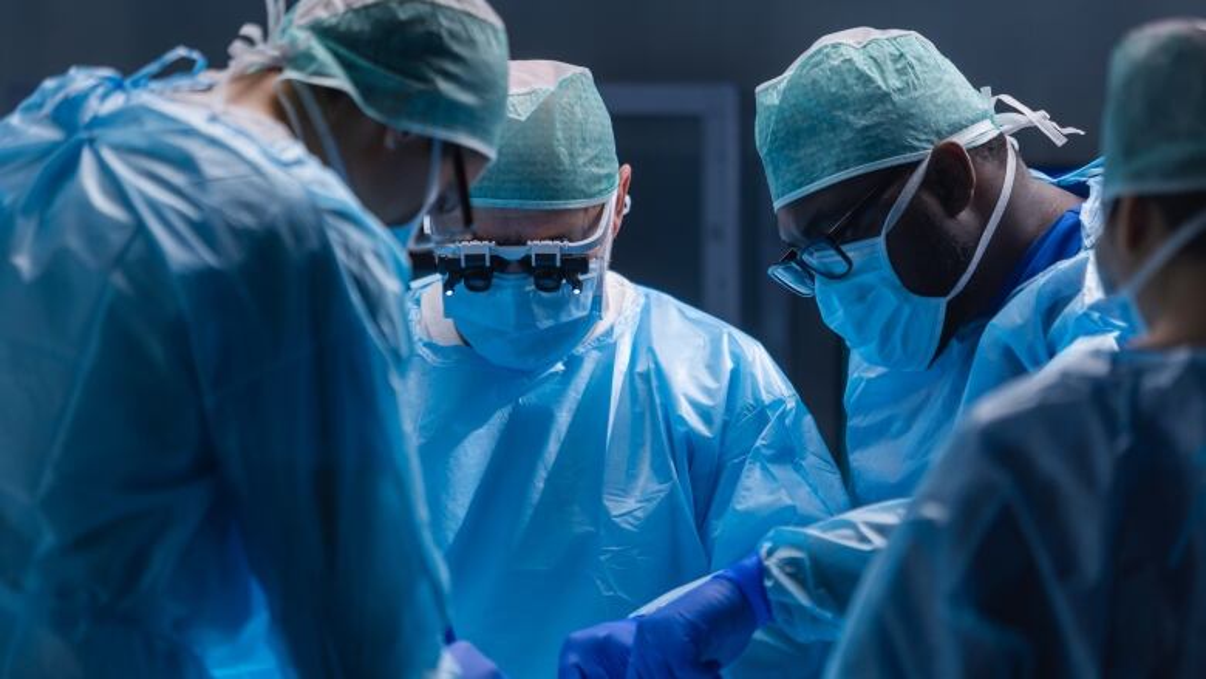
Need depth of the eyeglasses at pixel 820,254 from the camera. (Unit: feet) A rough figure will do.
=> 6 feet
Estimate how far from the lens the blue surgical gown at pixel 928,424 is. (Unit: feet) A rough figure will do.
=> 6 feet
